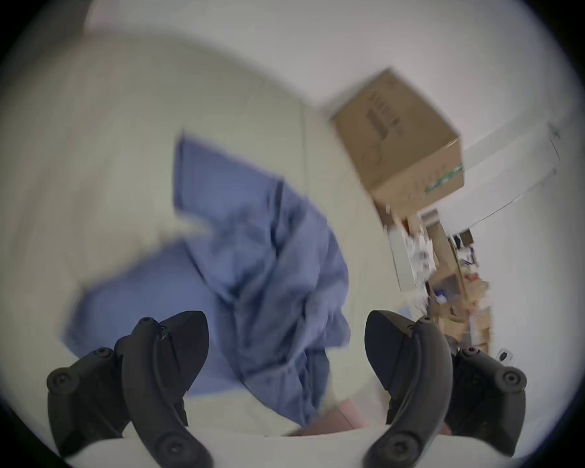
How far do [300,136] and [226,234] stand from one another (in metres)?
0.450

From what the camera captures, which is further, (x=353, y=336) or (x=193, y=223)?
(x=353, y=336)

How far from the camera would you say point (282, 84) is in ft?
2.206

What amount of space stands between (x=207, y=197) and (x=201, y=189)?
1.6 centimetres

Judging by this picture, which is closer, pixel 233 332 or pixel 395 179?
pixel 233 332

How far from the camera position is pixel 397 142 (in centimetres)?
66.0

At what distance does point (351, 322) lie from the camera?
366 millimetres

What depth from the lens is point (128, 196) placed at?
0.171 metres

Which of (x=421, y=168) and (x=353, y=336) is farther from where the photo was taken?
(x=421, y=168)

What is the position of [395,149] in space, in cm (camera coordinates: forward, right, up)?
(66.4, 44.6, 36.2)

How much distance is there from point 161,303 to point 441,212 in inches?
120.77

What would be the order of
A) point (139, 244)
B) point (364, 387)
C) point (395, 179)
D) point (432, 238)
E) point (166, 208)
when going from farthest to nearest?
point (432, 238) > point (395, 179) > point (364, 387) > point (166, 208) > point (139, 244)

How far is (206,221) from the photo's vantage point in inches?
9.40

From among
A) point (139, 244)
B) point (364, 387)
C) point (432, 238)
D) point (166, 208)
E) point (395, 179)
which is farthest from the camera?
point (432, 238)

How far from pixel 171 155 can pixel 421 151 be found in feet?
2.646

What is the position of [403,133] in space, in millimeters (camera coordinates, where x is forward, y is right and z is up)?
(636, 484, 432)

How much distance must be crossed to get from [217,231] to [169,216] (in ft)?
0.229

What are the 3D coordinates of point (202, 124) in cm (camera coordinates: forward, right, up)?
(28.8, -17.1, 21.1)

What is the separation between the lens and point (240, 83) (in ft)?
1.429

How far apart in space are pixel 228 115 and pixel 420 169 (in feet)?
2.372

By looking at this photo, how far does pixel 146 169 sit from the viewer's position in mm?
197

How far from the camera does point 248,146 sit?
1.156 ft

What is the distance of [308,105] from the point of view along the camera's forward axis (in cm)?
76.5
